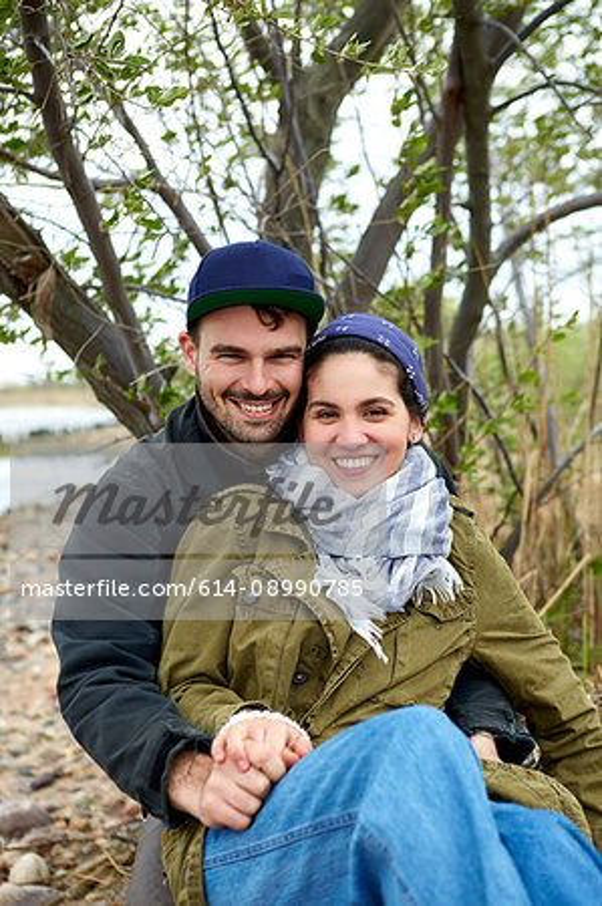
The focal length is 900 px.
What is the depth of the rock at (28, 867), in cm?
264.8
